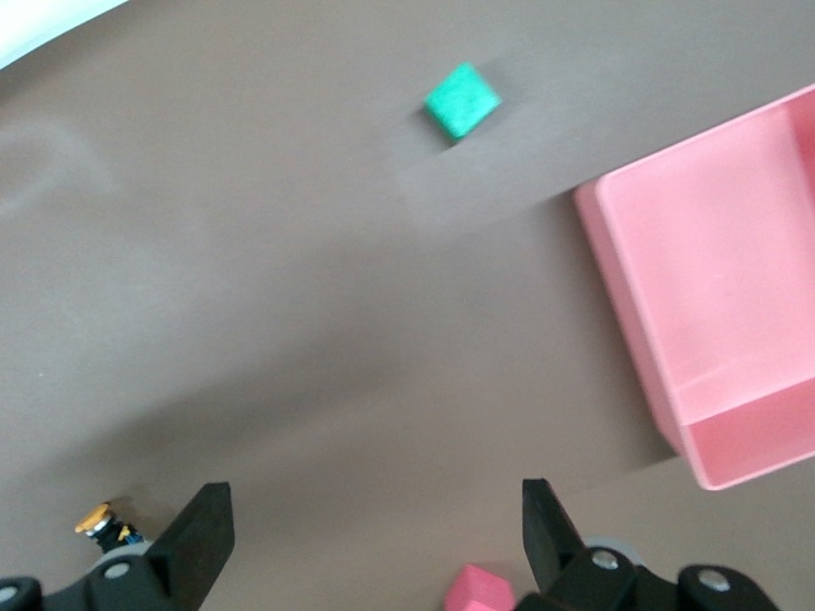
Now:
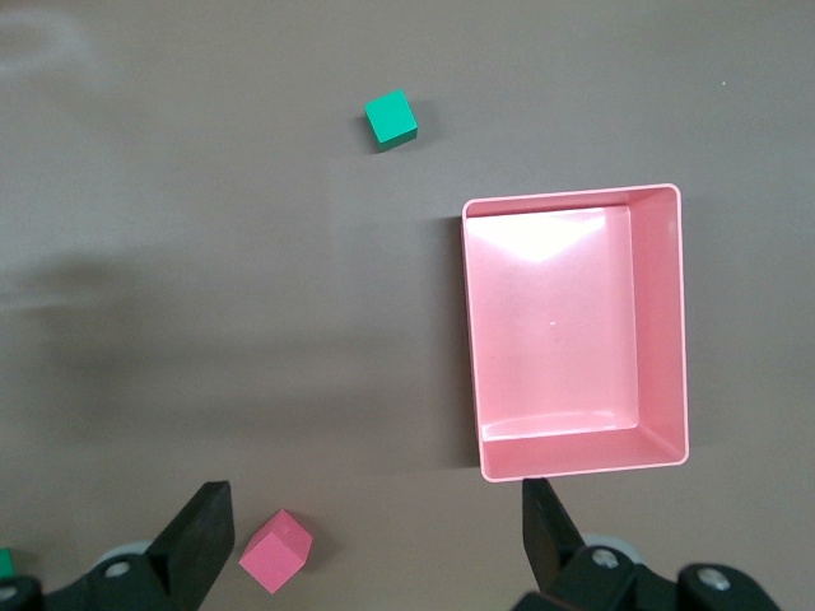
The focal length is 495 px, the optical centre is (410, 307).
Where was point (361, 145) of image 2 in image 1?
[428, 145]
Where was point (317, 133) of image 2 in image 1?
[374, 148]
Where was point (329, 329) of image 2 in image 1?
[459, 365]
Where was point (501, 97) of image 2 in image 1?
[582, 22]
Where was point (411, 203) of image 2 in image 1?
[510, 192]
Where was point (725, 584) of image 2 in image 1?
on the gripper
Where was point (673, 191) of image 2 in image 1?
out of view
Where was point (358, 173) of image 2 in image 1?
[437, 180]
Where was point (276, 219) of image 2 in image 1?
[361, 265]
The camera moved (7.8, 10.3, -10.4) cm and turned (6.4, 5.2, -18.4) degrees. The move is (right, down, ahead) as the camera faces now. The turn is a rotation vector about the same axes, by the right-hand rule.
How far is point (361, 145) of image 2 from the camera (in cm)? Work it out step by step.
Same point in image 1: (428, 145)
Lens distortion: small
Corrected for the turn = (428, 145) rotated by (-6.4, -5.2, 18.4) degrees = (424, 210)
Parallax in y = 210 - 145 = 65 px
Pixels from centre = 210 - 307 = -97 px
Depth = (focal length · move down - pixels from centre · move ahead) / parallax = (495 · 10.3 - (-97) · (-10.4)) / 65 = (5098.5 - 1008.8) / 65 = 4089.7 / 65 = 62.9 cm
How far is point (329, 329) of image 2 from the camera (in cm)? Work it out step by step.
Same point in image 1: (459, 365)
Lens distortion: small
Corrected for the turn = (459, 365) rotated by (-6.4, -5.2, 18.4) degrees = (385, 426)
Parallax in y = 426 - 329 = 97 px
Pixels from centre = 426 - 307 = 119 px
Depth = (focal length · move down - pixels from centre · move ahead) / parallax = (495 · 10.3 - 119 · (-10.4)) / 97 = (5098.5 - (-1237.6)) / 97 = 6336.1 / 97 = 65.3 cm
